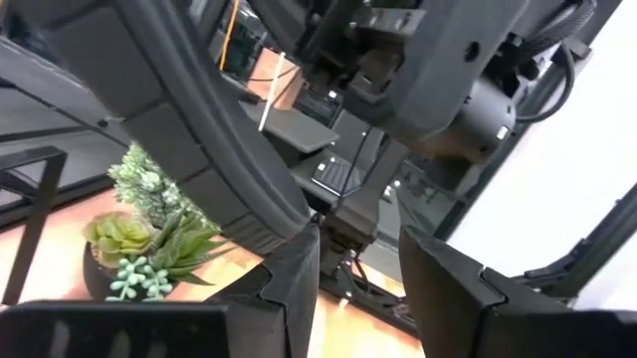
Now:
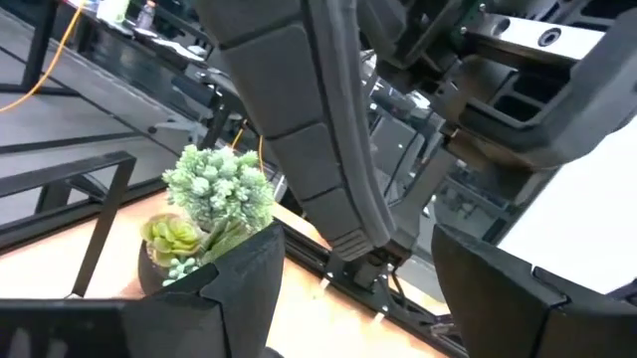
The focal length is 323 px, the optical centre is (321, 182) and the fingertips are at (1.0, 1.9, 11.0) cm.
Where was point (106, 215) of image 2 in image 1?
[38, 215]
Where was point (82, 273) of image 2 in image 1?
[13, 280]
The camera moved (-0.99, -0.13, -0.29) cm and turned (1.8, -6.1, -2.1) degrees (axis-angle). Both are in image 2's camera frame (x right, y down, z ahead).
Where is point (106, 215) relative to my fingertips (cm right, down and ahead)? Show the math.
In image 1: (38, 215)
Lens distortion: small, but the point shifts too little to triangulate reliably
Depth ≈ 23.5 cm
Right of the camera ≈ -15.8 cm
Down from the camera ≈ 2.4 cm
Offset = (right, down, depth) - fingertips = (-15.8, 2.4, 23.5) - (1.0, 1.9, 11.0) = (-16.8, 0.5, 12.5) cm
Between the fingers? no
